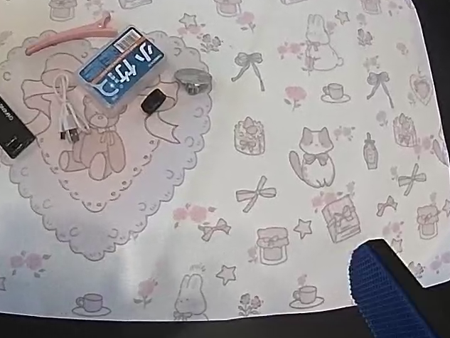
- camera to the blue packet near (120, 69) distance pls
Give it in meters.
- 0.42 m
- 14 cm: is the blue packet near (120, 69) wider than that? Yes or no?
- no
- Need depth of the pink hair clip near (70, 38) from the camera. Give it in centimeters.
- 45 cm
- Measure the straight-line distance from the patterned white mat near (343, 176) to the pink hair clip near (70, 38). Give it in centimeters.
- 32 cm
